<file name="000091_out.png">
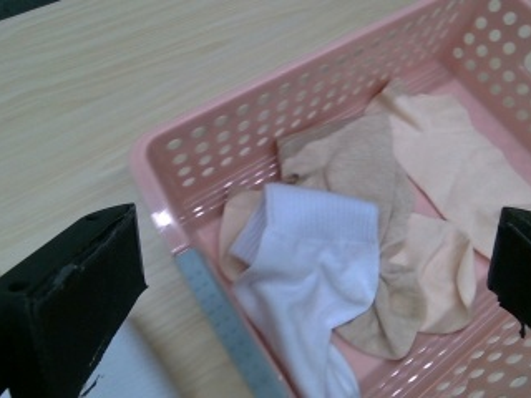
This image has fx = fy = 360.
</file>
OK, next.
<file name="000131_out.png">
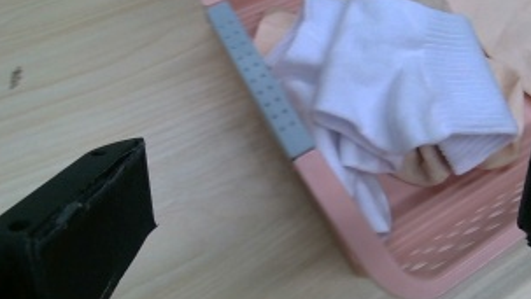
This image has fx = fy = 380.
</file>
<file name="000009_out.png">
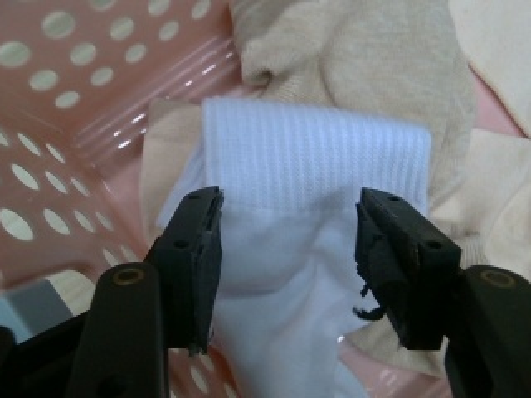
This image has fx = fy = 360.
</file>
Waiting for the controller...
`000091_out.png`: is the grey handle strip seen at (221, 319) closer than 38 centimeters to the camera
yes
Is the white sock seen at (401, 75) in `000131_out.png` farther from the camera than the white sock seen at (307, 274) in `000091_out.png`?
no
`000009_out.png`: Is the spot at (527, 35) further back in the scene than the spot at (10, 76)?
yes
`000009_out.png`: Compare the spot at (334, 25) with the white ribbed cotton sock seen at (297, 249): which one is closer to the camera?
the white ribbed cotton sock seen at (297, 249)
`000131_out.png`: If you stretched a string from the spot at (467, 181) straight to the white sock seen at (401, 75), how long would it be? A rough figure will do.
about 9 centimeters
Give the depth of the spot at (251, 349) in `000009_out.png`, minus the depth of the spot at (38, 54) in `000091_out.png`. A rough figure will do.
-20 centimeters
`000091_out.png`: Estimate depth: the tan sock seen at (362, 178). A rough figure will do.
about 25 centimeters
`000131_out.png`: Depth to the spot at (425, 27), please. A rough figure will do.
about 19 centimeters
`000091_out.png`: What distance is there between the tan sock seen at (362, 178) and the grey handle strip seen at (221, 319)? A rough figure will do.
about 14 centimeters
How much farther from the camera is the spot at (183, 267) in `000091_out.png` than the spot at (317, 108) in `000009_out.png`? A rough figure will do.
5 centimeters
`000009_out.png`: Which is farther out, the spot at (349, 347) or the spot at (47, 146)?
the spot at (349, 347)
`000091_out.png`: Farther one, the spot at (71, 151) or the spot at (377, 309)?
the spot at (71, 151)
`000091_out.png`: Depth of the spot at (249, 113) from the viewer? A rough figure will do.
about 22 centimeters
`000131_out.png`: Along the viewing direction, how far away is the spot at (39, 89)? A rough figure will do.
about 25 centimeters
